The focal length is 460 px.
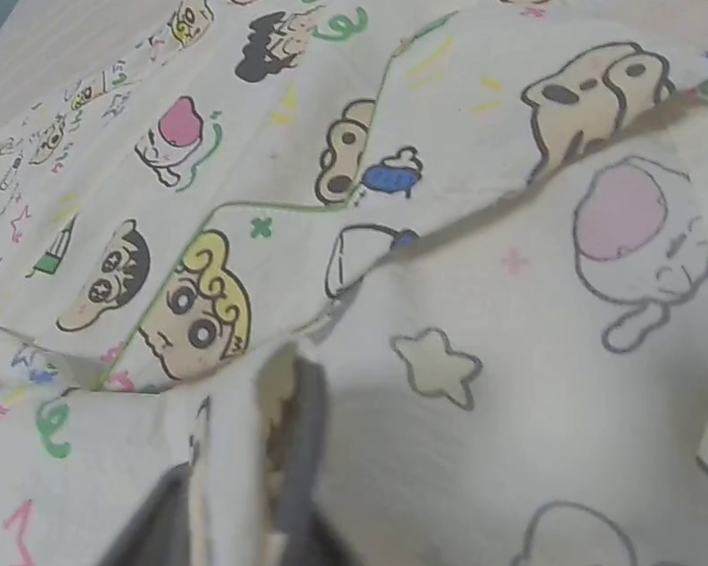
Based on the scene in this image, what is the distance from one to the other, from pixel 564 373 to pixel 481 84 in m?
0.082

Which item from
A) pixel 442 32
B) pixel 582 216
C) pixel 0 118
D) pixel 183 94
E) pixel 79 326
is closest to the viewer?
pixel 582 216

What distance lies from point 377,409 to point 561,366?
0.046m

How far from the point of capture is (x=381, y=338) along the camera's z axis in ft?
0.424

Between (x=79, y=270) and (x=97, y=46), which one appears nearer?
(x=79, y=270)

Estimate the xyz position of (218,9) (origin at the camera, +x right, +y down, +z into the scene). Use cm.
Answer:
(-6.7, -14.8, 21.6)

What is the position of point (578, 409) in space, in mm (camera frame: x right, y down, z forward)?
(51, 29, 104)

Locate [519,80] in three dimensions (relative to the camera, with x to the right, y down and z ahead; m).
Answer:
(0.049, -0.055, 0.125)

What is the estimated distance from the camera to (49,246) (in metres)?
0.192

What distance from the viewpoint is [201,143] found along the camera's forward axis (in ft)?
0.606

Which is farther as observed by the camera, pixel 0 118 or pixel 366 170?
pixel 0 118

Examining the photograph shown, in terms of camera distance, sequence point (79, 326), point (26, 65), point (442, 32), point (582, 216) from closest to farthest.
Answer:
point (582, 216) → point (442, 32) → point (79, 326) → point (26, 65)

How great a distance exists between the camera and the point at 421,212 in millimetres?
128

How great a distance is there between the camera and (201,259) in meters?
0.142

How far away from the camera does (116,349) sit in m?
0.156

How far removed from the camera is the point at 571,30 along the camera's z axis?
12.2 cm

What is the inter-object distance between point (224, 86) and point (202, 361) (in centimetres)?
12.8

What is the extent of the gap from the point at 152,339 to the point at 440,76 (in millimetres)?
124

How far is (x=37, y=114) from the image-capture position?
0.324 metres

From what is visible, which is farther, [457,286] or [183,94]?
[183,94]

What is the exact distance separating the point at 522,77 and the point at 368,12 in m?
0.075

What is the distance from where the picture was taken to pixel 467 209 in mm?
123

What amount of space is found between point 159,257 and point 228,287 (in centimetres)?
4.6
